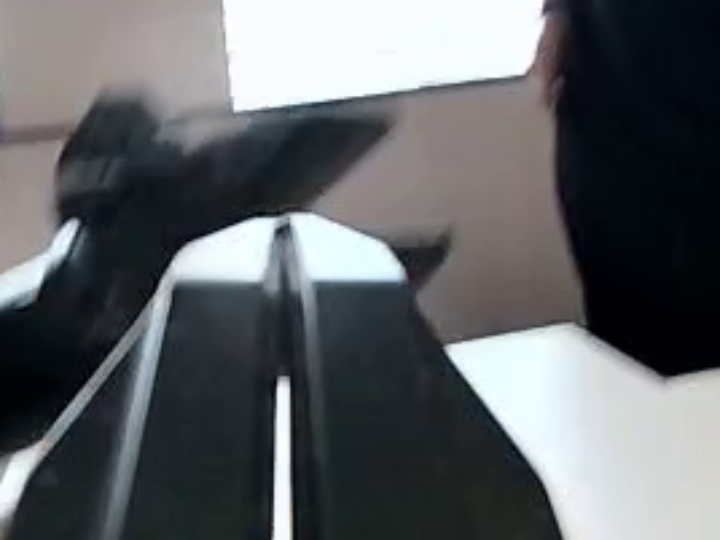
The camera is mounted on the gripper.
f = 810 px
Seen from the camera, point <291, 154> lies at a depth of 20.7 cm.
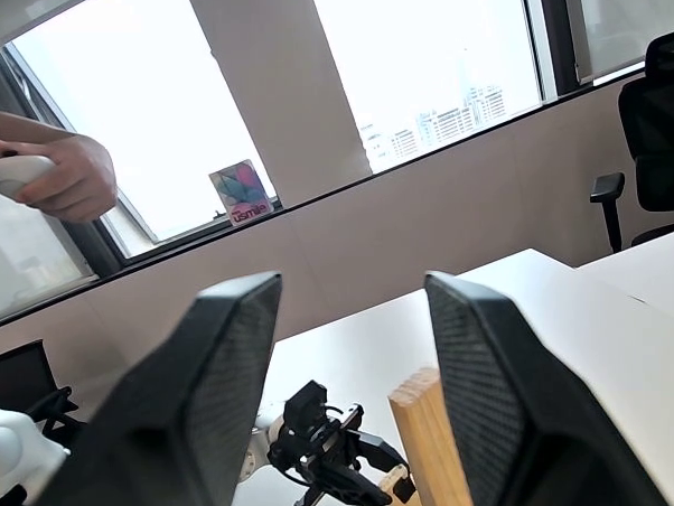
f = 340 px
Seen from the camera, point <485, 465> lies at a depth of 6.8 cm.
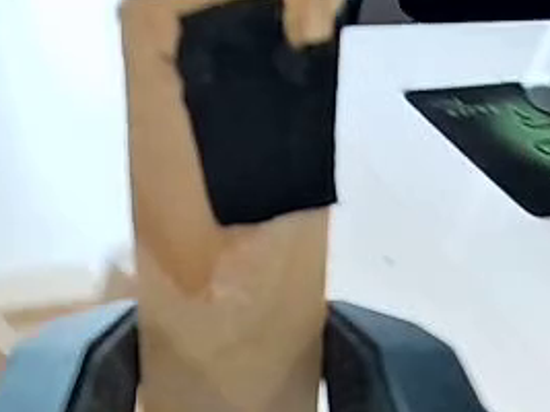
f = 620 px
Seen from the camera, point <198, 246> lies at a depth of 9.0 cm.
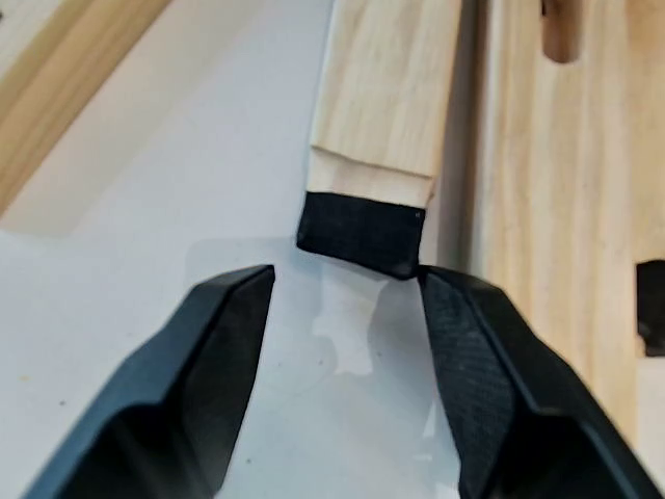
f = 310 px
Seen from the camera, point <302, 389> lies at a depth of 11.0 cm.
